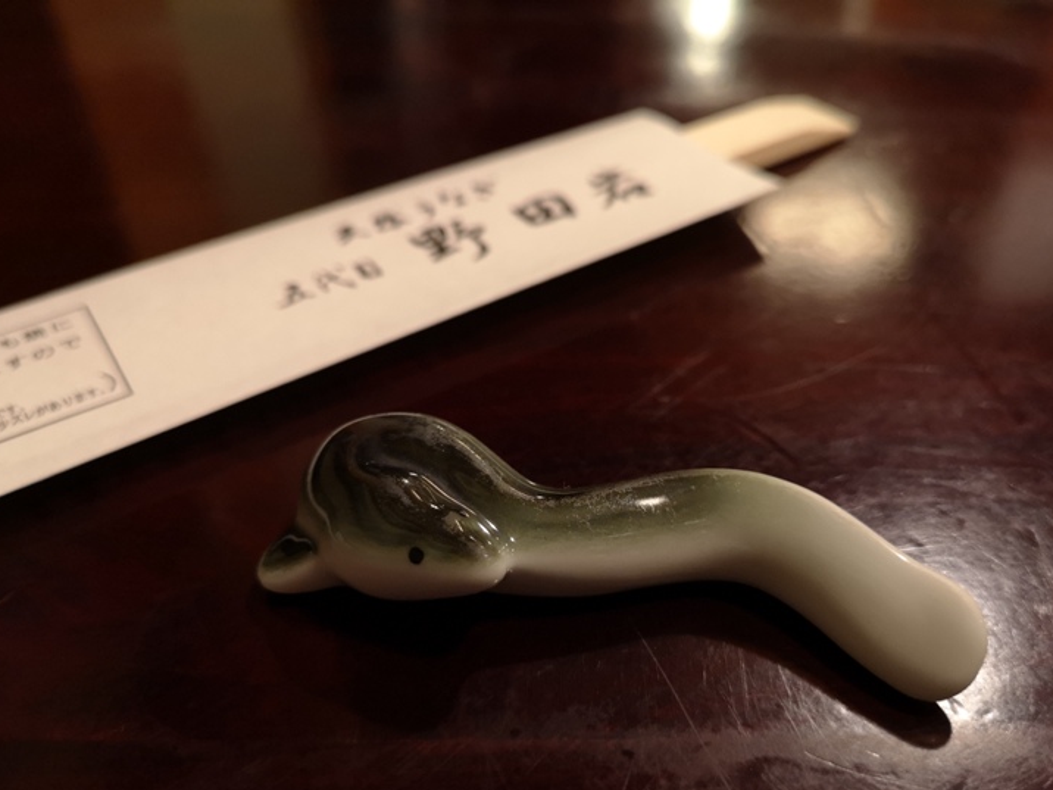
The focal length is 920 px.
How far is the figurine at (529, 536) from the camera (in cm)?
9.1
